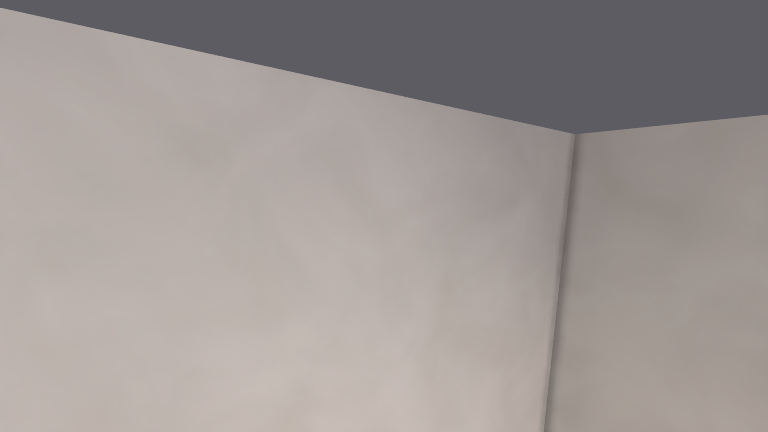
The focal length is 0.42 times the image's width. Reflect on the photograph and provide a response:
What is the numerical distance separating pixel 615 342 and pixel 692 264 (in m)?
0.343

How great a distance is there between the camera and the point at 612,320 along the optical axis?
1.112m

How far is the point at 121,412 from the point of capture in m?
0.605

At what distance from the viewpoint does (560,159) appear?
1.189 metres

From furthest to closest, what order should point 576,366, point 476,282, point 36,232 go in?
point 576,366 > point 476,282 > point 36,232

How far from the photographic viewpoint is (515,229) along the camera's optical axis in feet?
3.628

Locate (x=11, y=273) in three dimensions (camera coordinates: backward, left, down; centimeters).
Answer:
(-51.4, 57.2, 8.8)

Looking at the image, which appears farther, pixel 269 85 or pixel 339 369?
pixel 339 369

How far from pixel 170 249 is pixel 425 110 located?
656mm

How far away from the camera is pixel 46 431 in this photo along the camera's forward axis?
0.555 meters

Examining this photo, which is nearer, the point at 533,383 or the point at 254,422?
the point at 254,422

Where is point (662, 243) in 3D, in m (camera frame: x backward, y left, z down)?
(-0.995, -0.829, 0.082)

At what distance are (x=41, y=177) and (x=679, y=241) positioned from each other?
1.456 meters

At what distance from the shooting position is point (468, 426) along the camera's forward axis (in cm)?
109.2

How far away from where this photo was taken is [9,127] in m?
0.496

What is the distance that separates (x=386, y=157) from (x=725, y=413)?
1.113 meters

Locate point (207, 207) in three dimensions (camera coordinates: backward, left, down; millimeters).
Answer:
(-640, 338, -16)

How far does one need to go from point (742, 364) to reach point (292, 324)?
1.132 meters

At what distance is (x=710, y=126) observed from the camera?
2.967 feet

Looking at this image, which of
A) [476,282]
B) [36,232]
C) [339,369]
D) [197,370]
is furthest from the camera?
[476,282]

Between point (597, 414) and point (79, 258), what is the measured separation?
4.943 ft

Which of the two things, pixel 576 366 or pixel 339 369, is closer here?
pixel 339 369

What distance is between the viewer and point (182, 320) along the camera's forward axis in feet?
2.096
